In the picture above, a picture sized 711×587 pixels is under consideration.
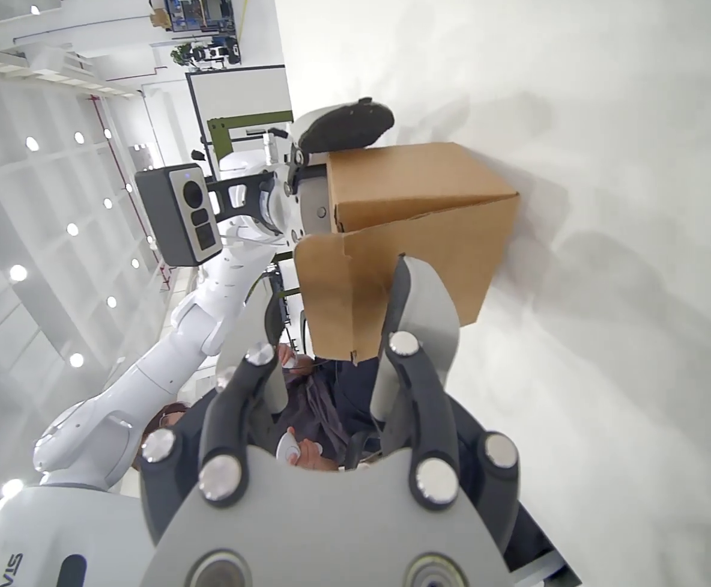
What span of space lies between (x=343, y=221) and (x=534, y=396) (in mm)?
161

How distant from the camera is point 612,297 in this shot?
12.0 cm

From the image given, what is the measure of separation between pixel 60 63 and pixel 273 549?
7.064 meters

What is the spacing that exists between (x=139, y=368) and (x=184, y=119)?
6888mm

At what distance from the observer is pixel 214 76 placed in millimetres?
1312

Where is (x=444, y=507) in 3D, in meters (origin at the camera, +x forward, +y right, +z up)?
(0.056, 0.017, -0.041)

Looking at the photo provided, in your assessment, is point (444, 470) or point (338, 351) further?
point (338, 351)

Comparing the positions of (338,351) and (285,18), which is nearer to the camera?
(338,351)

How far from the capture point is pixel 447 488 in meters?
0.057

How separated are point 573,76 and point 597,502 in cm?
21.2

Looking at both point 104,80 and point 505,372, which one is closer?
point 505,372

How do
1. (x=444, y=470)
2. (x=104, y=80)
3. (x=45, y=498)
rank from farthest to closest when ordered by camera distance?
(x=104, y=80) → (x=45, y=498) → (x=444, y=470)

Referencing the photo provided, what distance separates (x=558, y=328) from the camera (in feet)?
0.490

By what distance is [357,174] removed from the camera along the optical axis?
0.142 meters

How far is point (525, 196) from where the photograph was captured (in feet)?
0.471

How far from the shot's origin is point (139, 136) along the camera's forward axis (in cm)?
548.0

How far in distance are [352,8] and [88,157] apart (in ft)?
25.035

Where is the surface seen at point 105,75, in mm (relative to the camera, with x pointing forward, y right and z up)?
(4723, -4918, 4284)

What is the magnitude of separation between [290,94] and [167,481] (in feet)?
1.853

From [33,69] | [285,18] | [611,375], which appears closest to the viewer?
[611,375]

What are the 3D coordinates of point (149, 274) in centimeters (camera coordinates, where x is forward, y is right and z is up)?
(630.8, -488.4, 44.8)

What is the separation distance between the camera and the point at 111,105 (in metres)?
5.177

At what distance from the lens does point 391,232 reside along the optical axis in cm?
11.5
